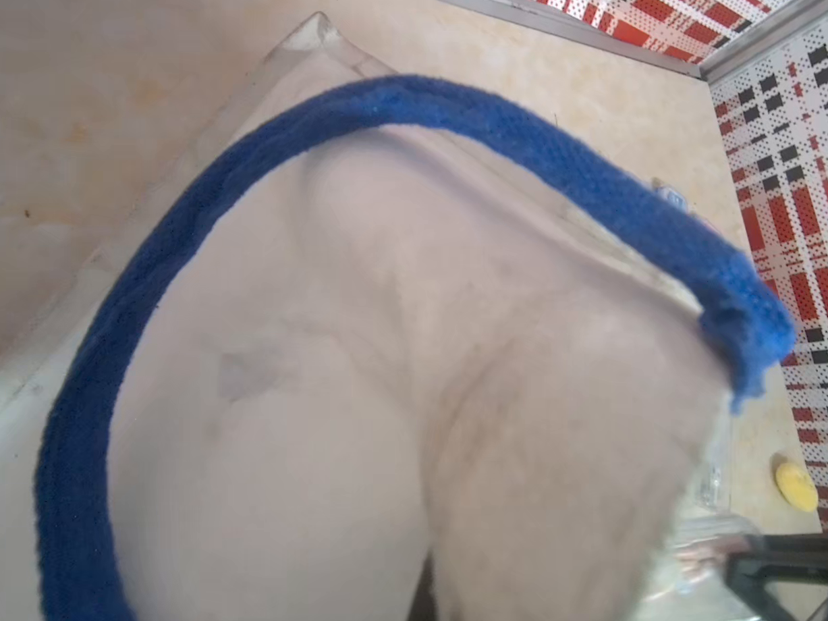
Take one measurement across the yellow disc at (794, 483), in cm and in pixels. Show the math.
True span ~ 7.1 cm
Edges: (781, 463), (813, 511)
Apparent span = sqrt((813 - 781)**2 + (511 - 463)**2) = 58 px
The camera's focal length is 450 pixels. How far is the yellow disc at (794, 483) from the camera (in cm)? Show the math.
Distance = focal length * true span / apparent span = 450 * 7.1 / 58 = 55.1 cm
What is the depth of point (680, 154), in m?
0.647
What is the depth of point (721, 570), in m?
0.211
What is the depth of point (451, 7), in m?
0.473
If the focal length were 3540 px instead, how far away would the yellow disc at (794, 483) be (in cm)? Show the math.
Distance = focal length * true span / apparent span = 3540 * 7.1 / 58 = 433.3 cm
